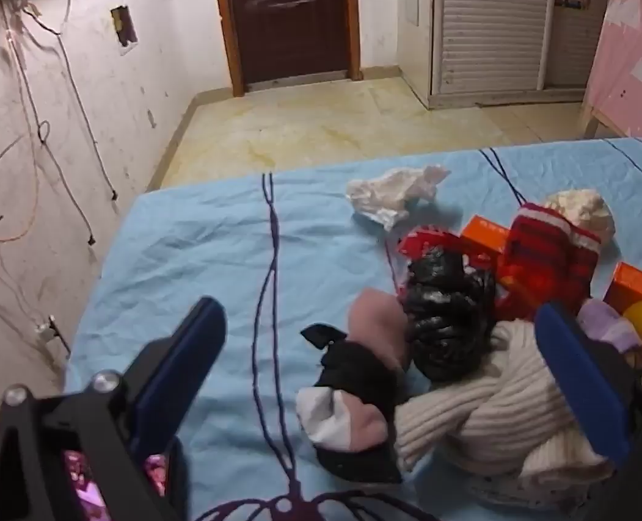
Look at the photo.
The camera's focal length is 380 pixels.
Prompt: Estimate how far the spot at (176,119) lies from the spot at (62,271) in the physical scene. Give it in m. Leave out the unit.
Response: 1.39

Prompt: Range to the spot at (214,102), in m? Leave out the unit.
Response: 2.36

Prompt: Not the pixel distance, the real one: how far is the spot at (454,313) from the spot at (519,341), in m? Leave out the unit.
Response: 0.03

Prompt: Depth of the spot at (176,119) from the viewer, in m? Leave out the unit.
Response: 2.01

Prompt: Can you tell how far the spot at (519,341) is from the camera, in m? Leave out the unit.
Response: 0.14

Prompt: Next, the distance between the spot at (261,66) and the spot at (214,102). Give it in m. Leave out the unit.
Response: 0.40

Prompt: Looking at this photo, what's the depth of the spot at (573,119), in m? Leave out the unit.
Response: 1.76

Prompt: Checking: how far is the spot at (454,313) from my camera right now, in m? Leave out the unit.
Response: 0.15

